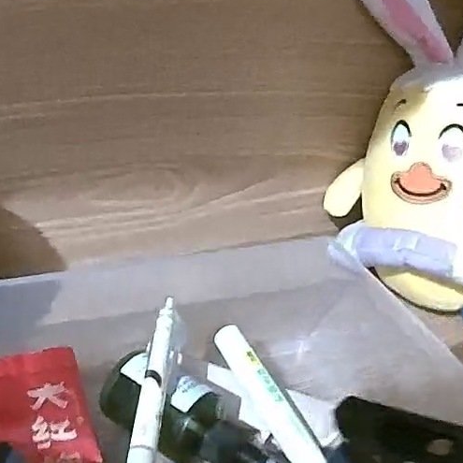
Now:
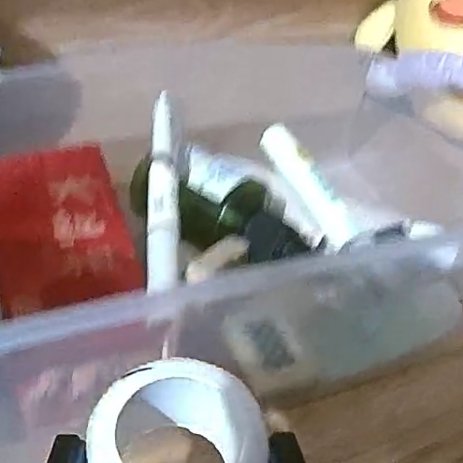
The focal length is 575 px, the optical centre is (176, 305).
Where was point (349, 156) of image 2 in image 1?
[307, 334]
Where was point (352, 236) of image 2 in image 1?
[296, 442]
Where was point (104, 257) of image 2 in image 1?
[75, 462]
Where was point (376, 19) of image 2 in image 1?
[344, 181]
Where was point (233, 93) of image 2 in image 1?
[196, 291]
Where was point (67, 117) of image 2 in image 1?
[45, 319]
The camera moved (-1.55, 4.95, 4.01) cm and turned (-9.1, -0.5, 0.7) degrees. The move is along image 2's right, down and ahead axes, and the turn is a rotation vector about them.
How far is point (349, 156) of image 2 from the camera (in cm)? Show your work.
In image 1: (307, 334)
Lens distortion: too large to triangulate
Estimated depth ≈ 33.3 cm
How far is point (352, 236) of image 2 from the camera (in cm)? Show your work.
In image 1: (296, 442)
Lens distortion: too large to triangulate
Estimated depth ≈ 24.3 cm
